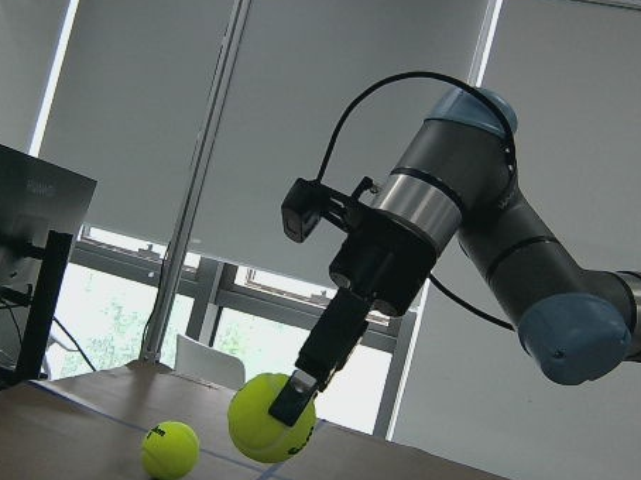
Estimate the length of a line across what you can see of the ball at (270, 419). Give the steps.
True span ≈ 7.5 cm
Edges: (240, 391), (300, 448)
Span in the image = sqrt((300 - 240)^2 + (448 - 391)^2) = 83 px
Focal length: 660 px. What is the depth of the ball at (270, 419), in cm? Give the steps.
Distance = focal length * true span / span in the image = 660 * 7.5 / 83 = 59.6 cm
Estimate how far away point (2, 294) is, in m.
1.103
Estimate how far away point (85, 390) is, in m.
1.046
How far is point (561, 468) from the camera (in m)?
2.199
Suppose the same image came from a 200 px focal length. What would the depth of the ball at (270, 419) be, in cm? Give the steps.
Distance = focal length * true span / span in the image = 200 * 7.5 / 83 = 18.1 cm
